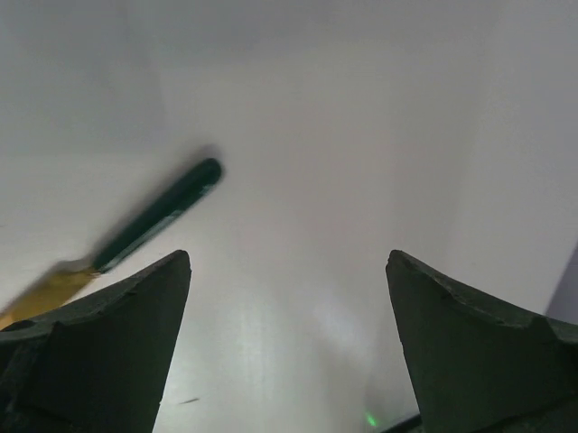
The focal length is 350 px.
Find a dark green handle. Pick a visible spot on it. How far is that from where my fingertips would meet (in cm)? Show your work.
Where the fingertips would meet: at (287, 256), depth ≈ 14.9 cm
Dark green handle: at (201, 178), depth ≈ 17.6 cm
Forward = object depth − fingertip depth = 17.6 − 14.9 = 2.7 cm
Right of the fingertips ≈ -4.3 cm
Down from the fingertips ≈ -3.6 cm
Straight-line distance = √(forward² + right² + down²) = √(2.7² + (-4.3)² + (-3.6)²) = 6.2 cm
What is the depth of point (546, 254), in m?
0.391
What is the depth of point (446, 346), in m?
0.093
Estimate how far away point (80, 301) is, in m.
0.090
